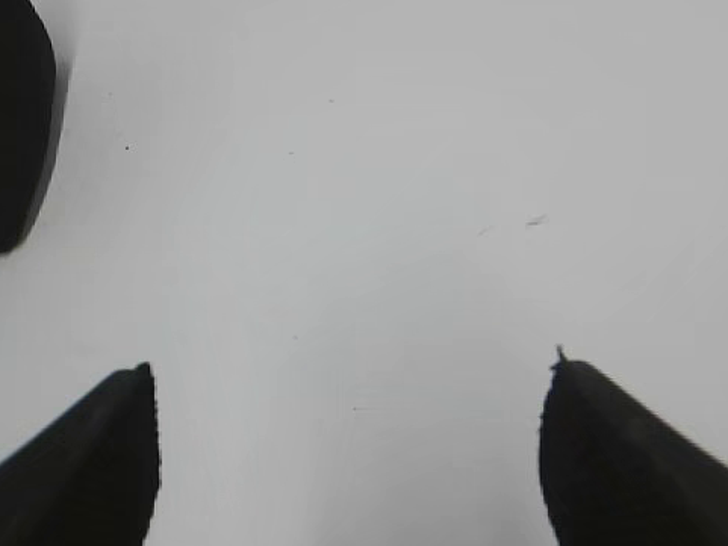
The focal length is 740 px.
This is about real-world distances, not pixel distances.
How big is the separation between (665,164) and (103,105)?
0.329 meters

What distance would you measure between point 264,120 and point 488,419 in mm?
222

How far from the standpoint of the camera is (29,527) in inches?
3.02

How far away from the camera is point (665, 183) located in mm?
402

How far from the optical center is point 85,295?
37.7 centimetres

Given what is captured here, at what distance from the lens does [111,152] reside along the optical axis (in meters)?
0.431

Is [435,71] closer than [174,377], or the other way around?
[174,377]

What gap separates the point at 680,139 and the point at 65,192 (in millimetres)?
344

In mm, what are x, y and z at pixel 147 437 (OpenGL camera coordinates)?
(-33, -25, -114)

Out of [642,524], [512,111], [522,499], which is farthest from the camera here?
[512,111]

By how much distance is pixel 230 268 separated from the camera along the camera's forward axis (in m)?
0.382

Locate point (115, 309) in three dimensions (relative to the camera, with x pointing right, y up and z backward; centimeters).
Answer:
(-12.4, -1.8, -37.1)

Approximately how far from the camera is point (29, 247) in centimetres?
39.5

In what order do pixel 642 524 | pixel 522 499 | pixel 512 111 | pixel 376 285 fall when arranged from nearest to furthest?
1. pixel 642 524
2. pixel 522 499
3. pixel 376 285
4. pixel 512 111

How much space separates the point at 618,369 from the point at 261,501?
17.1cm

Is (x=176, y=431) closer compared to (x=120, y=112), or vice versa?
(x=176, y=431)

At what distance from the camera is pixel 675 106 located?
0.433 m

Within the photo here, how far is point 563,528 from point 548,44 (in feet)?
1.334

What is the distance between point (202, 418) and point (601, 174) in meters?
0.246

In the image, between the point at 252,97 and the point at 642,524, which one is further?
the point at 252,97

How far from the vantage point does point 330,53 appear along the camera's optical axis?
1.540 ft

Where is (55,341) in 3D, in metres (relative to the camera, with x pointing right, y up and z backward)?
(-0.150, -0.033, -0.363)

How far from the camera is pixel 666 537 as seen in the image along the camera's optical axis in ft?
0.264
